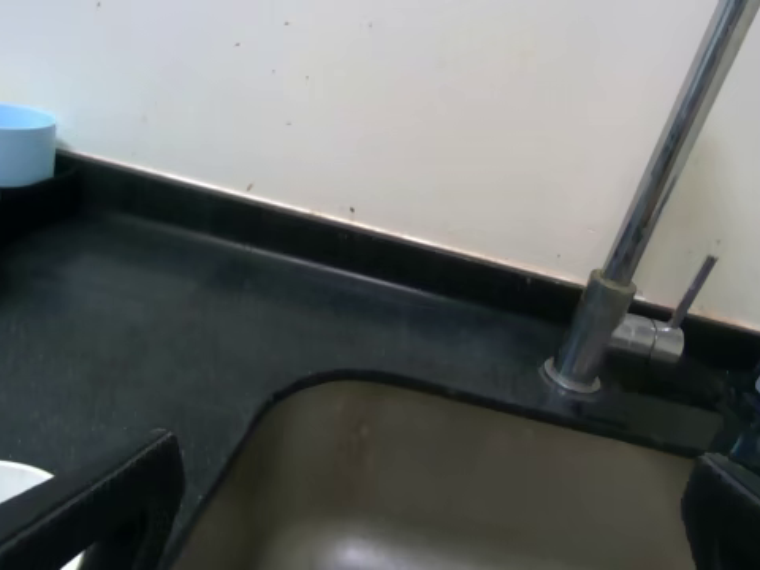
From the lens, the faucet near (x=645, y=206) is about thirty-six centimetres away.
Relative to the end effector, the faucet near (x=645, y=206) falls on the right.
